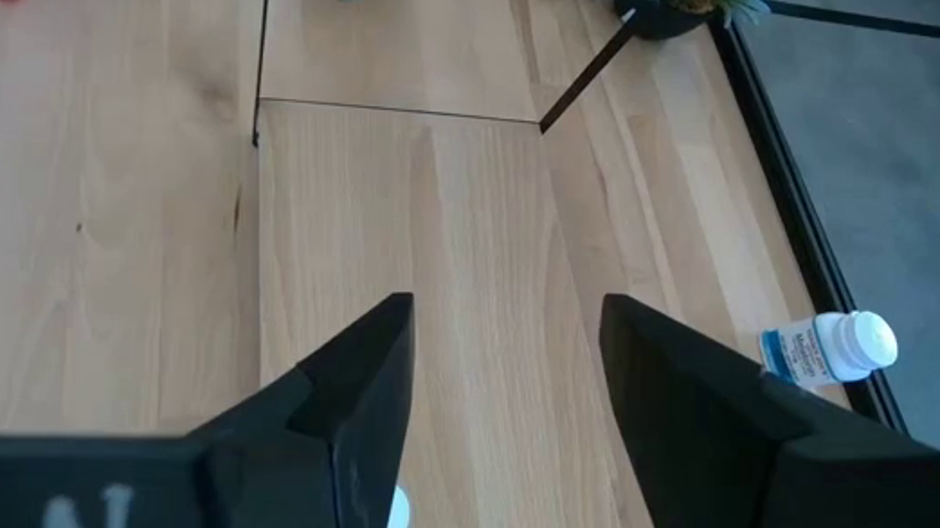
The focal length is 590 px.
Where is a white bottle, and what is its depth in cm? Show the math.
Position in the image: (832, 348)
Endpoints: (824, 314), (834, 383)
Apparent span = √((834 − 824)² + (383 − 314)²) = 70 px
True span ≈ 5.1 cm
Distance = focal length × true span ÷ apparent span = 590 × 5.1 ÷ 70 = 43.0 cm
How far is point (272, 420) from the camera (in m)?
0.063
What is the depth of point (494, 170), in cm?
40.4
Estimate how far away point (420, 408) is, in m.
0.323
